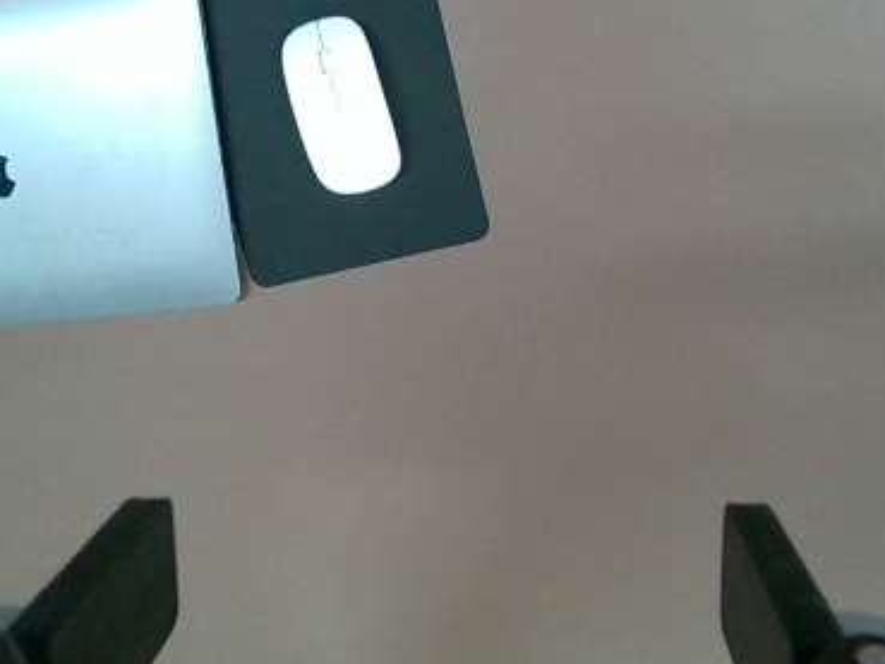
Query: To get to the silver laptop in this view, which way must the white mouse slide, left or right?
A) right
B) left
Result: B) left
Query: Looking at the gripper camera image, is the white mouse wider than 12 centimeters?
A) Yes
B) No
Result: B) No
